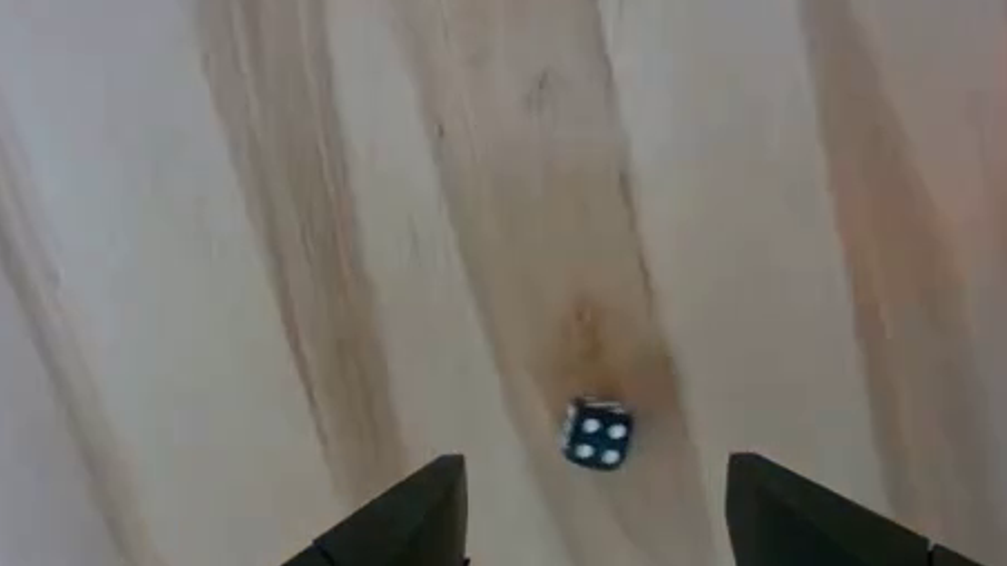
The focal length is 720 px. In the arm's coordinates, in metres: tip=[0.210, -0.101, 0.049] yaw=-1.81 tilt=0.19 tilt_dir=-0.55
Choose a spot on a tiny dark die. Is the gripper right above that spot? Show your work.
Tiny dark die: pixel (595, 435)
Spot straight below the gripper: (567, 395)
Offset right in the image ≈ 0.006 m
Offset up in the image ≈ -0.007 m
Image right, in the arm's axes = (cos(yaw), sin(yaw)) = (cos(-1.81), sin(-1.81)) = (-0.237, -0.972)
Image up, in the arm's axes = (-sin(yaw), cos(yaw)) = (0.972, -0.237)
Move = offset right × image right + offset up × image up = 0.006 × (-0.237, -0.972) + (-0.007) × (0.972, -0.237) = (-0.008, -0.004) m
Target = tip + move = (0.210, -0.101) + (-0.008, -0.004) = (0.202, -0.105) m
Distance to move = √((-0.008)² + (-0.004)²) = 0.009 m
Lined up (within 0.02 m)? 0.009 < 0.02, so yes
